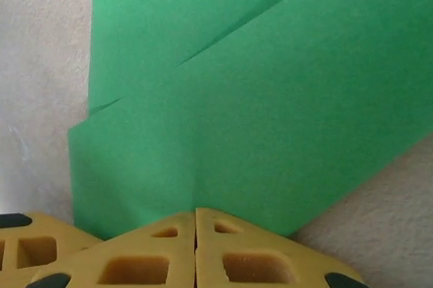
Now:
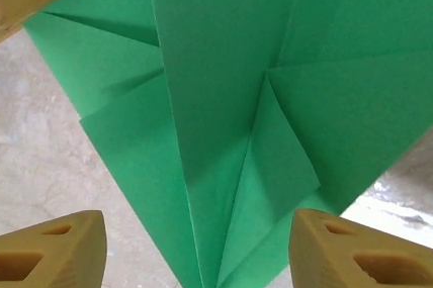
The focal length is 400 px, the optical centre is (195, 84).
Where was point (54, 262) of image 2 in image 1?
on the gripper
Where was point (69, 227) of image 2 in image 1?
on the gripper
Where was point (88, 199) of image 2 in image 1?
out of view
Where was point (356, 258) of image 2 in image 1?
on the gripper
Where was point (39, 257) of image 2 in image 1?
on the gripper
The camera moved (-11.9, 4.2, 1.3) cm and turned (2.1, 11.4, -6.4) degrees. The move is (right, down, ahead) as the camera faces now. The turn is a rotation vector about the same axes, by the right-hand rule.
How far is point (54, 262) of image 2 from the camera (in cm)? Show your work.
Same point in image 1: it moves with the camera, so can't triangulate
Estimated depth ≈ 6.8 cm
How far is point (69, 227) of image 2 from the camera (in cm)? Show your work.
Same point in image 1: it moves with the camera, so can't triangulate
Estimated depth ≈ 8.2 cm
